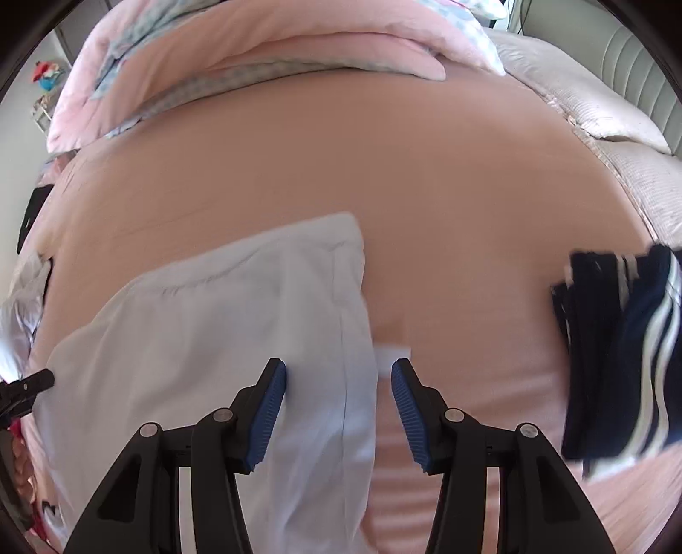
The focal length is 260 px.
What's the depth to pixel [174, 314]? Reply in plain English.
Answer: Pixel [174, 314] sits about 6.0 inches away.
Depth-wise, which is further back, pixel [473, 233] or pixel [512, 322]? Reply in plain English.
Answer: Pixel [473, 233] is the more distant one.
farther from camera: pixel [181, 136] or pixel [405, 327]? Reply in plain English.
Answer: Pixel [181, 136].
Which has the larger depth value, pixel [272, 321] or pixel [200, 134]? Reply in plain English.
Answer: Pixel [200, 134] is the farther one.
